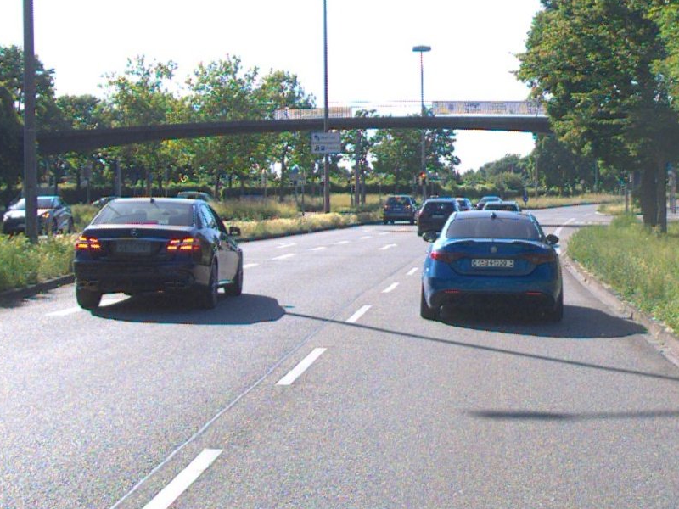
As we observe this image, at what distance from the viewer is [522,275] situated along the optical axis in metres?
16.9

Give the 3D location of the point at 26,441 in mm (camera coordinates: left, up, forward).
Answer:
(1960, -1122, 8997)

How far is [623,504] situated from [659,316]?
1021 cm

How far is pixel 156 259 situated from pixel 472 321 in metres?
4.12

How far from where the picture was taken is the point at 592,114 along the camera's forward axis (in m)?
51.4

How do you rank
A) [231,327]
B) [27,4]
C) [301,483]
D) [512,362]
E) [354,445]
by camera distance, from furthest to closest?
1. [27,4]
2. [231,327]
3. [512,362]
4. [354,445]
5. [301,483]

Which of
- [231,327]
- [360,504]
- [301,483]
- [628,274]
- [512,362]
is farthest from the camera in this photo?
[628,274]

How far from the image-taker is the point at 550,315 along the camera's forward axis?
17.3 m

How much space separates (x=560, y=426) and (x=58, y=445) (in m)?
3.39

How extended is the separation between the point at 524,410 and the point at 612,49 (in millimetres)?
34212

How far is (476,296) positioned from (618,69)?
34.6 meters

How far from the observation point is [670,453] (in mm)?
8554

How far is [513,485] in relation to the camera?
7656 mm

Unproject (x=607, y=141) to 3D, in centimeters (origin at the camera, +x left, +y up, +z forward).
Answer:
(-976, 392, 4924)

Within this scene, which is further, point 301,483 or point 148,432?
point 148,432

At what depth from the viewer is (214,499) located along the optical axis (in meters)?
7.33

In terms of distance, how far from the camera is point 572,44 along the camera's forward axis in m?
43.2

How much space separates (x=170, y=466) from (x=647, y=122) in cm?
3797

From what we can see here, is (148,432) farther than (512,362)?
No

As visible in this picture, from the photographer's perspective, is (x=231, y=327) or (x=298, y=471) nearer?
(x=298, y=471)

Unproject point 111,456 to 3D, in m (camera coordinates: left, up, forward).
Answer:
(1.36, -1.16, 8.53)

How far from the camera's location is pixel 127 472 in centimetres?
808

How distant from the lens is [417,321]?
703 inches
